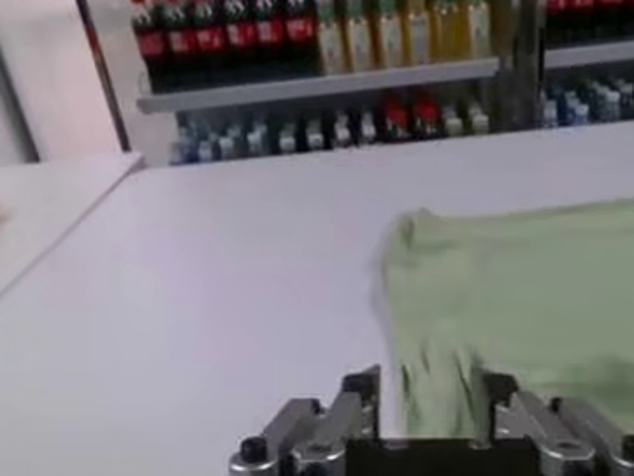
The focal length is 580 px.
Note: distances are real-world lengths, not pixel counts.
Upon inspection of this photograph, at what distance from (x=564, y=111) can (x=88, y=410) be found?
1.298 metres

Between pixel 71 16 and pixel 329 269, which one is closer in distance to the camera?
pixel 329 269

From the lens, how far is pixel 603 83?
1.369 metres

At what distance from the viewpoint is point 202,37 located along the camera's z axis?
130.5cm

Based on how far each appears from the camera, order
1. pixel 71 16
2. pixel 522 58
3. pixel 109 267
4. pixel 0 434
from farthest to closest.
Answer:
pixel 71 16 → pixel 522 58 → pixel 109 267 → pixel 0 434

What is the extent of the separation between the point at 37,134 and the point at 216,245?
176.6 cm

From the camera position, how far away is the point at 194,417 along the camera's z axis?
32.4 cm

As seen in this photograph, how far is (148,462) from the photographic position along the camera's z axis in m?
0.300

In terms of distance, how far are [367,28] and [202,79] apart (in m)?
0.386

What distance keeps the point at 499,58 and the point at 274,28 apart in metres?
0.503

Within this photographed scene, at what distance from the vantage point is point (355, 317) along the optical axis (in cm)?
38.3

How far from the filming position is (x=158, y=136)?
1.499 m

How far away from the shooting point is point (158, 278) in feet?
1.541

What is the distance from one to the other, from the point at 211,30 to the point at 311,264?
0.999 m

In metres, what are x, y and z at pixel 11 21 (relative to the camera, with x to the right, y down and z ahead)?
(-0.920, -0.657, 1.890)

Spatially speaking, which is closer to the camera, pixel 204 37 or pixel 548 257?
pixel 548 257

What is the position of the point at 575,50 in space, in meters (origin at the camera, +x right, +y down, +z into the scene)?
(0.561, -0.410, 1.192)

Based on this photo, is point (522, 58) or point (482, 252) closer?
point (482, 252)

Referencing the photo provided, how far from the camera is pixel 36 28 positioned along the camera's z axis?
1905 millimetres

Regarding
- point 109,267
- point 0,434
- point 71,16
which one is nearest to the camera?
point 0,434

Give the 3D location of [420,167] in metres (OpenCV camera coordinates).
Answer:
(0.108, -0.073, 0.590)

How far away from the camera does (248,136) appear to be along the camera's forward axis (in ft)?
4.619

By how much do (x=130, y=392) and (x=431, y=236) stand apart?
238mm
